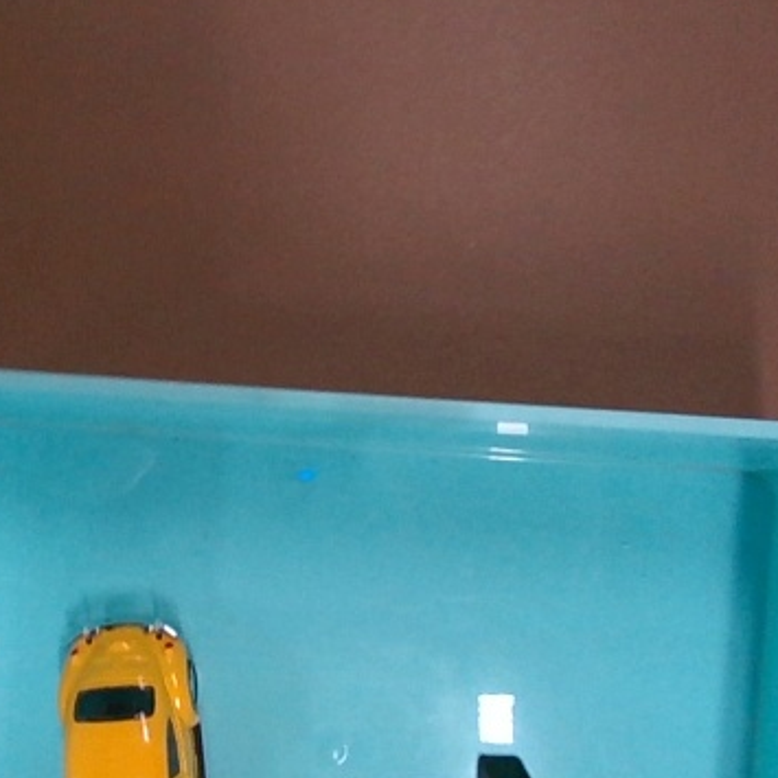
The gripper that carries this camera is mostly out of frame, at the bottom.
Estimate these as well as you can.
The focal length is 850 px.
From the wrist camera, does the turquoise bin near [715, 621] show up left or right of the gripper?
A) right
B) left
A) right
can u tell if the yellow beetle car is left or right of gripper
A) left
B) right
A) left
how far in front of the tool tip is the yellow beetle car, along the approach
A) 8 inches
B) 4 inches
B) 4 inches
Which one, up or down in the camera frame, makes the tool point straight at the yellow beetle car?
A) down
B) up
A) down
